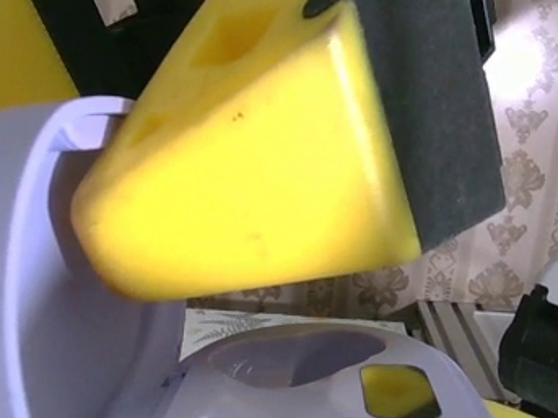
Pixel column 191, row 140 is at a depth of 6.8 centimetres.
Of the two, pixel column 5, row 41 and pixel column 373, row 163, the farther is pixel column 5, row 41.
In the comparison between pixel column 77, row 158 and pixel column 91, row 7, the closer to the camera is pixel column 77, row 158.
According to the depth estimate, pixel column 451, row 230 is 8.8 centimetres from the camera.
